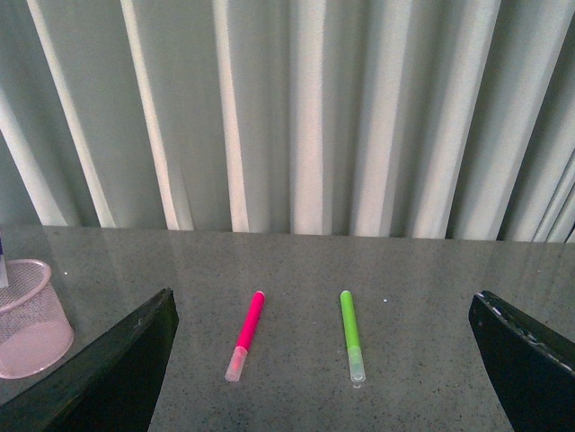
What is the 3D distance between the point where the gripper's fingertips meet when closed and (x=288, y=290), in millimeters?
425

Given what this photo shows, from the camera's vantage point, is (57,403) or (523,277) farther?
(523,277)

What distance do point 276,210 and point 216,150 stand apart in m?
0.16

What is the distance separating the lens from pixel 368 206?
24.70 inches

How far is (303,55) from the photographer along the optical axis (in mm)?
508

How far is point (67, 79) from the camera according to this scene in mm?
523

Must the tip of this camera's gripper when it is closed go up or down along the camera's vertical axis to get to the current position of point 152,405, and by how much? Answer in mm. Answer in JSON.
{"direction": "down", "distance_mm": 23}

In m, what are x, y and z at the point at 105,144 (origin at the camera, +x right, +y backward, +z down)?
(-0.307, -0.598, -0.128)

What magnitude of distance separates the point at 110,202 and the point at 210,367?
398 millimetres

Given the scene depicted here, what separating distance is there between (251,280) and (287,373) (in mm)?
177

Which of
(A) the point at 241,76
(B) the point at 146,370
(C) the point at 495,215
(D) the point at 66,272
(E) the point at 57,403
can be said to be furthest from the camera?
(C) the point at 495,215

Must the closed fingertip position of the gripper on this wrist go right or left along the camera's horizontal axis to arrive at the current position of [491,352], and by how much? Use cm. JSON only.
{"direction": "right", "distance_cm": 4.3}

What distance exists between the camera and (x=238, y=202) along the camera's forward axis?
640 millimetres

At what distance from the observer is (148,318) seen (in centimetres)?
8.4

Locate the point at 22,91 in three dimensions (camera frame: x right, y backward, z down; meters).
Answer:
(-0.420, -0.562, -0.205)

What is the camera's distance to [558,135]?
52.5 cm

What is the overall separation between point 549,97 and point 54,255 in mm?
823

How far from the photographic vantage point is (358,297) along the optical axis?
50.3cm

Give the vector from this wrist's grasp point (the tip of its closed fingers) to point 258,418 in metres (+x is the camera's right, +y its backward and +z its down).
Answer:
(-0.037, -0.248, 0.172)

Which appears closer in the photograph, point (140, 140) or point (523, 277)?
point (523, 277)

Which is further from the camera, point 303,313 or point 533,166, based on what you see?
point 533,166

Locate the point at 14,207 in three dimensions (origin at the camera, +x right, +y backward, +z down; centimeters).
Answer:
(-54.5, -70.7, -2.6)

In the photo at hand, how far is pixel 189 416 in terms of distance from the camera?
35.1 cm

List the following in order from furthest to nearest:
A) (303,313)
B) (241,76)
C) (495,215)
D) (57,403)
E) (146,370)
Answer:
(495,215) > (241,76) > (303,313) > (146,370) > (57,403)

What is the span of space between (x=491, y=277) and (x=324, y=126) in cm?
34.6

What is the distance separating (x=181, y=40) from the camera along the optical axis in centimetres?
52.8

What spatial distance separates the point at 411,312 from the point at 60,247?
58.9cm
